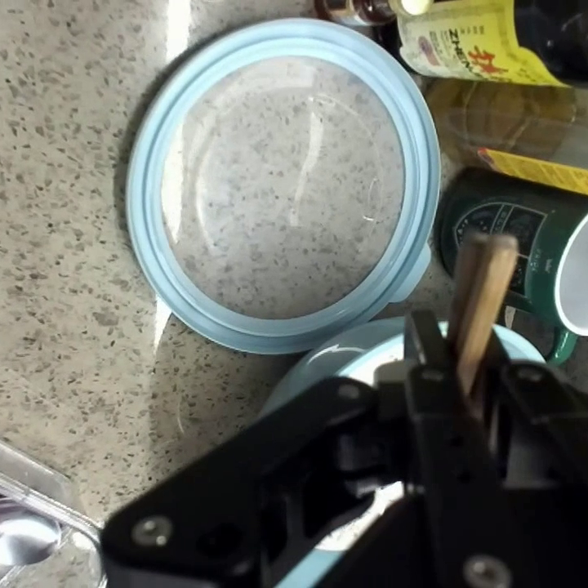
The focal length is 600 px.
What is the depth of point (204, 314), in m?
0.34
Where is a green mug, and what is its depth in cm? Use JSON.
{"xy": [538, 270], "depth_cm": 33.3}
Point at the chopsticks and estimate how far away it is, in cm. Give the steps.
Location: (481, 295)
Endpoints: (453, 305), (497, 319)
Size in pixels = √((497 - 453)² + (319 - 305)²) = 46 px
Actual size ≈ 1.1 cm
Distance = focal length × actual size / size in pixels = 600 × 1.1 / 46 = 14.3 cm
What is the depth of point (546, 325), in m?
0.38
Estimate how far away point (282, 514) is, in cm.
10.6
